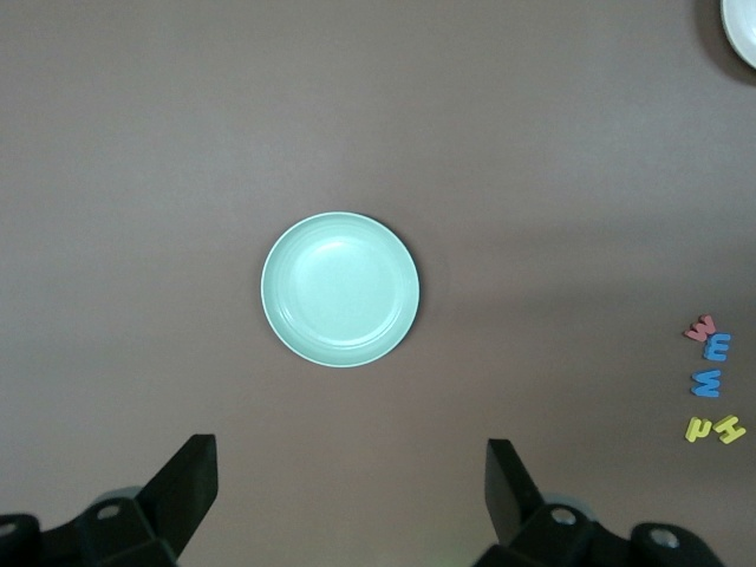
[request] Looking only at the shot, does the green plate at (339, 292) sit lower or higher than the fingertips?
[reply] In the shot, the green plate at (339, 292) appears higher than the fingertips.
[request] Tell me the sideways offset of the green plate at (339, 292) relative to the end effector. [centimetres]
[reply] Something like 4.5 centimetres to the left.
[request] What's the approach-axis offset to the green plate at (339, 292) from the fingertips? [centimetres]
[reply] 43.7 centimetres more.
